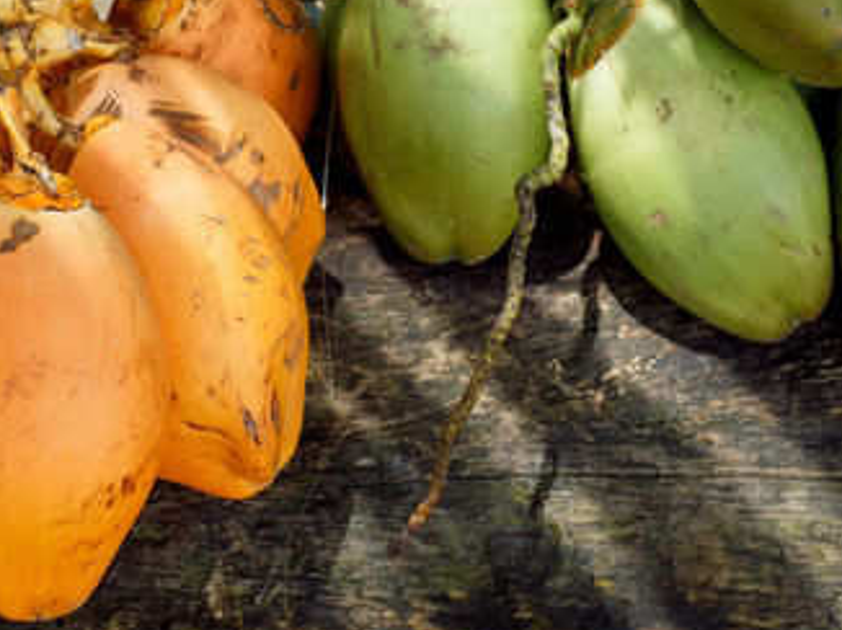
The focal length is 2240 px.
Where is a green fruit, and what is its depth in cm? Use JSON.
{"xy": [445, 68], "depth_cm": 119.1}
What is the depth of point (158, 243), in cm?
106.0
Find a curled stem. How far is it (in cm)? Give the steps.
Location: (517, 267)
Edges: (409, 535), (579, 19)
Apparent span = √((579 - 409)² + (535 - 19)²) = 543 px
Real span ≈ 27.7 cm
Depth = focal length × real span / apparent span = 2240 × 27.7 / 543 = 114.3 cm
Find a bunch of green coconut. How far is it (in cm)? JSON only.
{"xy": [690, 14], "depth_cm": 118.7}
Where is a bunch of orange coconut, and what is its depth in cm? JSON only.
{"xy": [3, 223], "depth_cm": 102.1}
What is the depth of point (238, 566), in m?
1.14
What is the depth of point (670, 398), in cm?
121.5
